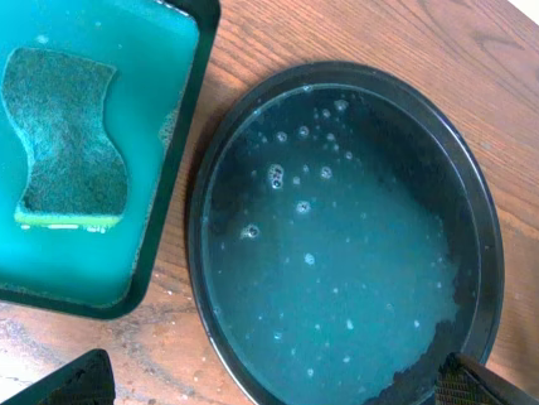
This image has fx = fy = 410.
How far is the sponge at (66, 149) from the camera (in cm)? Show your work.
Actual span ~ 11.9 cm
Edge pixels: (56, 52), (74, 227)
Apparent span = sqrt((74 - 56)**2 + (227 - 52)**2) = 176 px
Depth = focal length * actual span / apparent span = 410 * 11.9 / 176 = 27.7 cm
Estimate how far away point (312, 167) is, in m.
0.38
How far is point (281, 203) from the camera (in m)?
0.36
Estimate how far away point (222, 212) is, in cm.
33.7
